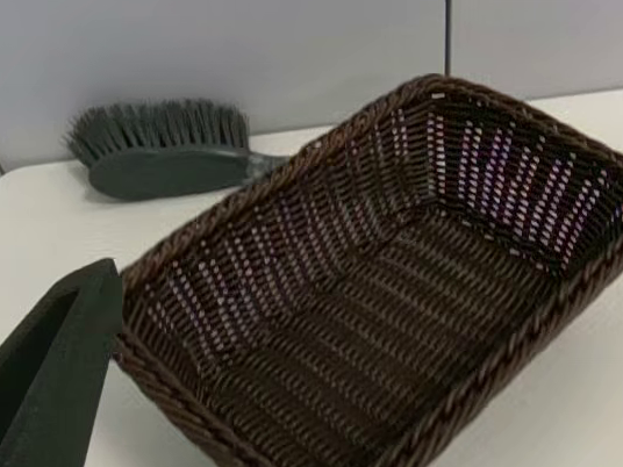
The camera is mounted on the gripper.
<question>Compute the real length of the brush. In inches, please.</question>
<answer>5.9 inches</answer>
<question>What's the distance to the brush from the camera position, in inches?</question>
<answer>23.4 inches</answer>
